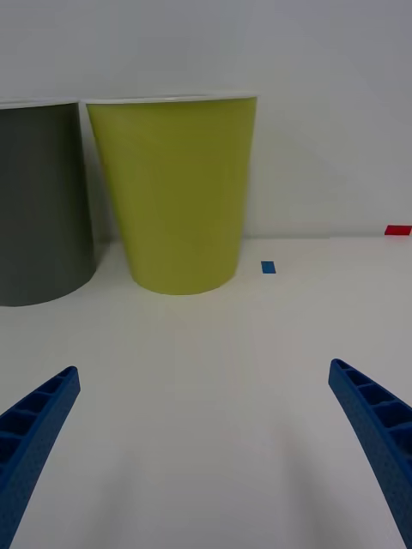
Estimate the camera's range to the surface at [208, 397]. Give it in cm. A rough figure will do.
30 centimeters
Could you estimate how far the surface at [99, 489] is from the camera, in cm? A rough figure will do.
23 centimeters
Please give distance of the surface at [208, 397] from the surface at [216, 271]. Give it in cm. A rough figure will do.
18 centimeters
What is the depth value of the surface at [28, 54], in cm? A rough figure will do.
44 centimeters
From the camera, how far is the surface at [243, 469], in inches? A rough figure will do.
9 inches
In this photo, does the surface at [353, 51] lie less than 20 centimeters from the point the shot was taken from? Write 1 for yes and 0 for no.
0
